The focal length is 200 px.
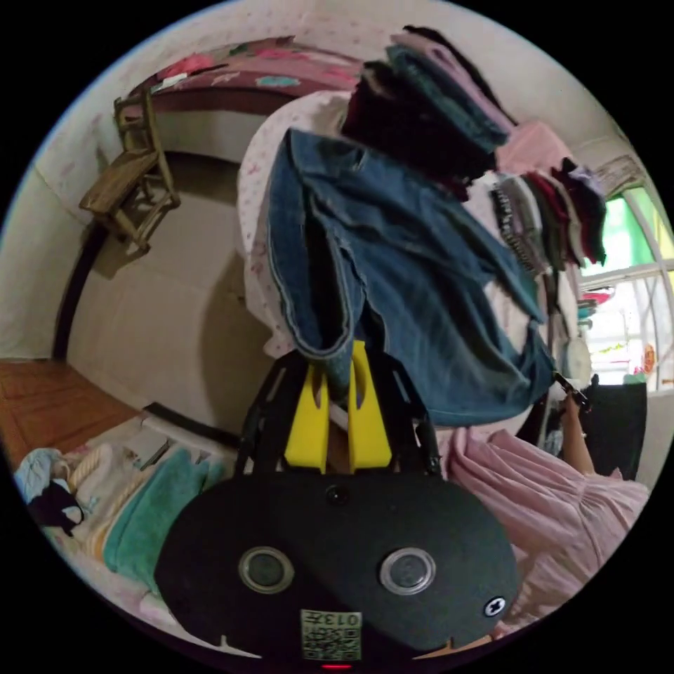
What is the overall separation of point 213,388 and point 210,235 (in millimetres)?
849

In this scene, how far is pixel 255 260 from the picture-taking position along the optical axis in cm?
22.5

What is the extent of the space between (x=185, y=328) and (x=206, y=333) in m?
0.121

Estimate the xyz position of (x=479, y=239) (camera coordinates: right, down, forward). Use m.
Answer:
(0.342, -0.252, 0.377)

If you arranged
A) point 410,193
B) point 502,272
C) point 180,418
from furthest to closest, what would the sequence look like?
point 180,418 → point 502,272 → point 410,193

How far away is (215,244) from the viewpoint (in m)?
0.896

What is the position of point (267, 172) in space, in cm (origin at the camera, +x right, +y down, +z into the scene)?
(-11.7, -27.1, 23.4)

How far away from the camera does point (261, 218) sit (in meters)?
0.231

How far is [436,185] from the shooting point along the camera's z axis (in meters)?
0.361

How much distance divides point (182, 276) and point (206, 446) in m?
0.863

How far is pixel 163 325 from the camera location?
78.6 cm

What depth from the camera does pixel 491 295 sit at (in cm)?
42.1

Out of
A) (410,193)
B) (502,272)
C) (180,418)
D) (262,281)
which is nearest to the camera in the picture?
(262,281)

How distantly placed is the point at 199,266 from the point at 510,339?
139.0cm

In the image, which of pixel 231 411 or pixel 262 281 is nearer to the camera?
pixel 262 281

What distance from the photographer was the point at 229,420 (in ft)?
2.920

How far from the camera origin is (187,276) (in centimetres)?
84.1

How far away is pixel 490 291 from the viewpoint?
420mm

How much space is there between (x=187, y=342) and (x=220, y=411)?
391 millimetres

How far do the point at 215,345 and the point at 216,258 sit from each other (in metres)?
0.476

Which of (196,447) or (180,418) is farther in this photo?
(180,418)

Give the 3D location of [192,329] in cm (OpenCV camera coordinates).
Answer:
(-76.1, -6.3, 84.3)
